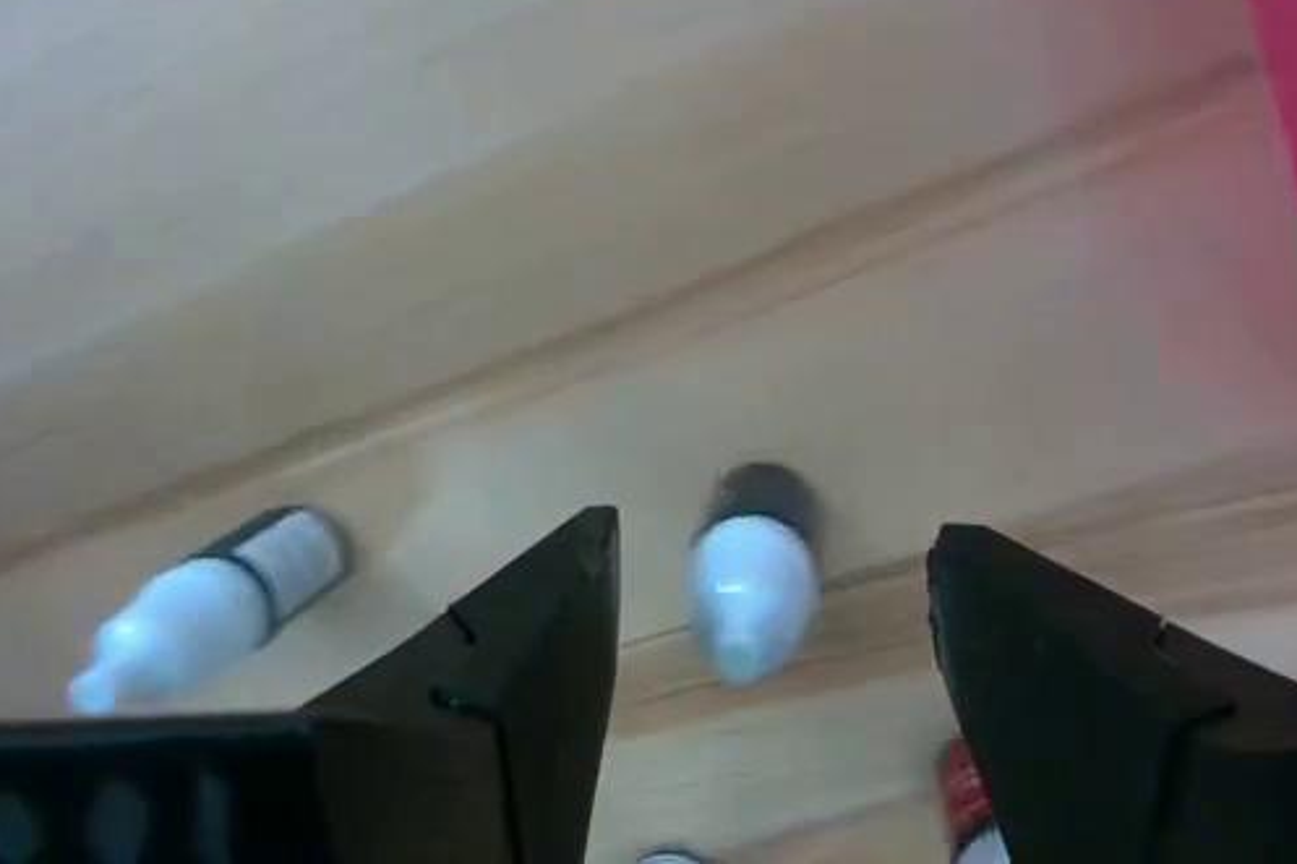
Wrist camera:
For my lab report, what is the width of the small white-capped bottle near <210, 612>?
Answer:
1.7 cm
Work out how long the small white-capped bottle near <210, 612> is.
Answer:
4.9 cm
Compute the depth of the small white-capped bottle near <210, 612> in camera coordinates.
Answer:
12.5 cm
